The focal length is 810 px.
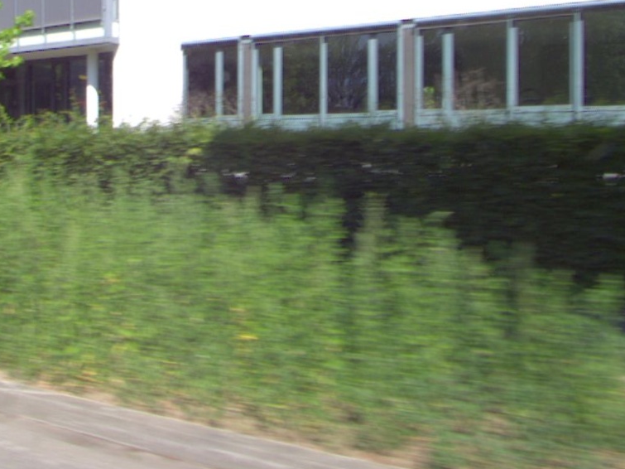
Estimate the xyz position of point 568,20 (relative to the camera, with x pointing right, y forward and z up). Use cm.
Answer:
(463, 1585, 383)

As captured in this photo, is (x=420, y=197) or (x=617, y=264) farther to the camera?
(x=420, y=197)

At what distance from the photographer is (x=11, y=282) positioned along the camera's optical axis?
5.38 m

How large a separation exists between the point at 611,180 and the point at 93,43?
15.4 metres

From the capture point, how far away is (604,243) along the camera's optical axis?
26.9ft

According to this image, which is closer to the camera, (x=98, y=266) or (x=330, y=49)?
(x=98, y=266)

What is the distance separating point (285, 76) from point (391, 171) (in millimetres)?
18042

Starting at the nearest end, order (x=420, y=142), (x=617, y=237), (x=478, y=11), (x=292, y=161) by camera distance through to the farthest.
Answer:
(x=617, y=237) → (x=420, y=142) → (x=292, y=161) → (x=478, y=11)

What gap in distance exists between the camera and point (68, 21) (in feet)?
67.1

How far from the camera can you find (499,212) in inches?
338

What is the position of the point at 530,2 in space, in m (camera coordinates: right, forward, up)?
(4.03, 16.04, 4.24)

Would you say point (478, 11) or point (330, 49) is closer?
point (478, 11)

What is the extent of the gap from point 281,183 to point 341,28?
8990mm

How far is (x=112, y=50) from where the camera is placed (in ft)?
67.6

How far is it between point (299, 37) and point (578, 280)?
1117 centimetres

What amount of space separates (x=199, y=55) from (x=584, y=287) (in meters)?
13.1

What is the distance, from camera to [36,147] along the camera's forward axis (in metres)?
11.3

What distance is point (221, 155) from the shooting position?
393 inches

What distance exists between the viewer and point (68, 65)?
80.5 ft

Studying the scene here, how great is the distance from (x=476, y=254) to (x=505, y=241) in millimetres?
310

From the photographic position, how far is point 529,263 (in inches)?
334

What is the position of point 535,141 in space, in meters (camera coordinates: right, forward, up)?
(2.13, 8.46, 0.89)

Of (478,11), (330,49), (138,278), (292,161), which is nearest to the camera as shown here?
(138,278)
